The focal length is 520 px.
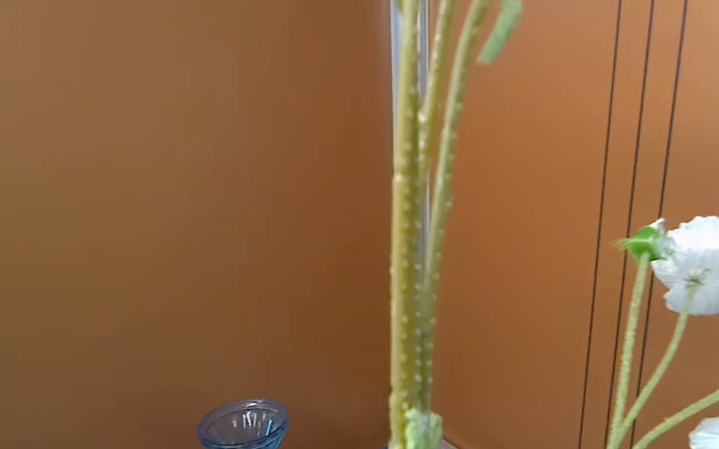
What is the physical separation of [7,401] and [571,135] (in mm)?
729

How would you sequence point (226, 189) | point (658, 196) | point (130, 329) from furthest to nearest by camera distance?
point (226, 189) > point (130, 329) > point (658, 196)

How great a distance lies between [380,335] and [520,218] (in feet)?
1.077

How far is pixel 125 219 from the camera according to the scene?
0.661 metres

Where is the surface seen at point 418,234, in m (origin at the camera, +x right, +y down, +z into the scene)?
(0.010, 0.002, 0.085)

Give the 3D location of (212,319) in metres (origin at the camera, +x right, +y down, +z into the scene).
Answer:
(-0.200, 0.127, 0.734)

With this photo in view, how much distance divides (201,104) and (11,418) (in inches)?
16.09

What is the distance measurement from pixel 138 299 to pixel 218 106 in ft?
0.824

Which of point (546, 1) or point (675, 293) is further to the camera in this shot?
point (546, 1)

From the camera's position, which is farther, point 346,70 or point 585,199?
point 346,70

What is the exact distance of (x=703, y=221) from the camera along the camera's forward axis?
0.303 metres

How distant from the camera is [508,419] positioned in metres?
0.786

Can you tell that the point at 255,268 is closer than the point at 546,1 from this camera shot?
No

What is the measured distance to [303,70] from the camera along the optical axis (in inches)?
30.29

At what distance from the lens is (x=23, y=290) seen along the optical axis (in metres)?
0.612

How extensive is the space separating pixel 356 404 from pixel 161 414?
325 millimetres

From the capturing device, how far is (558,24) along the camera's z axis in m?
0.648

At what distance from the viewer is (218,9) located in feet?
2.291

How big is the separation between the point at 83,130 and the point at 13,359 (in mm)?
253

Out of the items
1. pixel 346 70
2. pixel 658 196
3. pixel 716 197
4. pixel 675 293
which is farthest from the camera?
pixel 346 70

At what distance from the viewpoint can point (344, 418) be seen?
34.87 inches

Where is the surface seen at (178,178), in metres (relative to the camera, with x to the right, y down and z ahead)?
(-0.223, -0.049, 0.691)

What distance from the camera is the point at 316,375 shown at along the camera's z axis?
0.841 metres
